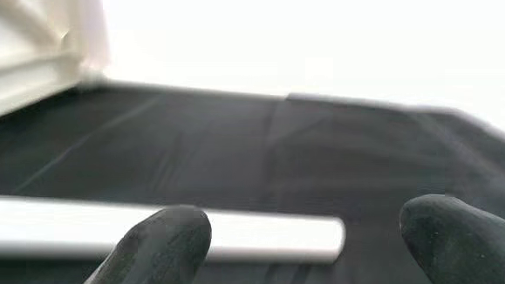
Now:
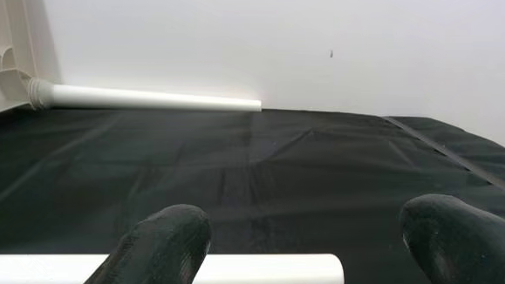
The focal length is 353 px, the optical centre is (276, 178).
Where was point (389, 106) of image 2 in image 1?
[414, 99]
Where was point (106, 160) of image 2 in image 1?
[143, 135]
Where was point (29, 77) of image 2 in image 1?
[80, 60]
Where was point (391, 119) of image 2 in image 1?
[410, 113]
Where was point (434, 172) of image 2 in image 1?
[442, 161]
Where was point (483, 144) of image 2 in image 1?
[502, 139]
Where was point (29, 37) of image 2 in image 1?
[82, 23]
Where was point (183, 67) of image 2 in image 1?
[217, 54]
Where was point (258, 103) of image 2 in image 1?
[285, 90]
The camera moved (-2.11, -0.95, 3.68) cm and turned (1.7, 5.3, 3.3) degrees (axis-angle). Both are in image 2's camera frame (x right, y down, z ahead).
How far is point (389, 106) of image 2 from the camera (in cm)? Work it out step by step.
In image 1: (414, 99)
Lens distortion: small
Without the rotation = (414, 99) rotated by (-1.7, -5.3, -3.3) degrees = (373, 106)
Disparity in x = 373 - 389 = -16 px
Pixels from centre = 373 - 276 = 97 px
Depth = (focal length * move right - pixels from centre * move ahead) / disparity = (353 * (-2.11) - 97 * 3.68) / (-16) = (-744.83 - 356.96) / (-16) = -1101.79 / (-16) = 68.9 cm
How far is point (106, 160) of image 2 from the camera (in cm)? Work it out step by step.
In image 1: (143, 135)
Lens distortion: small
Without the rotation = (143, 135) rotated by (-1.7, -5.3, -3.3) degrees = (103, 153)
Disparity in y = 153 - 160 = -7 px, too small to triangulate
Depth ≈ 34.1 cm
